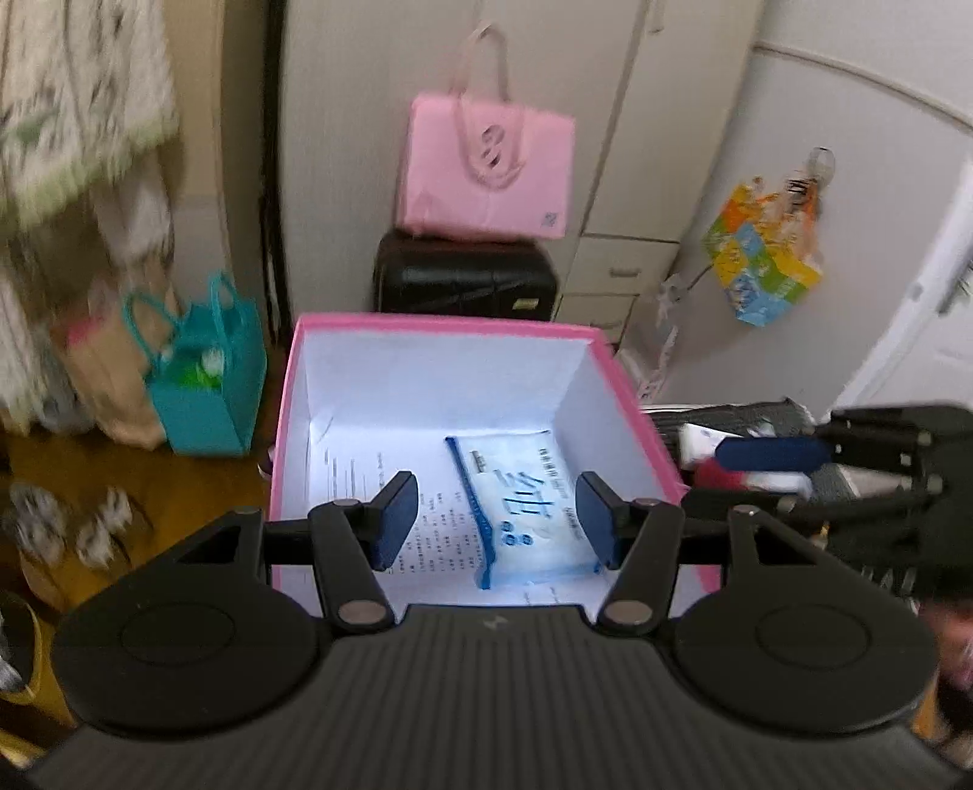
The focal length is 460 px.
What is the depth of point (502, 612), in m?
0.057
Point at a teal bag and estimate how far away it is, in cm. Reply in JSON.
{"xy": [207, 412], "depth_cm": 72.2}
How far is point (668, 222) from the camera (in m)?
1.126
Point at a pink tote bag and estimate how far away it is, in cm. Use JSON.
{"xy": [484, 168], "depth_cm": 77.4}
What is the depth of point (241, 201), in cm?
93.7
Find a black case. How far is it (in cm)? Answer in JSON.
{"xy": [420, 275], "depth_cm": 79.7}
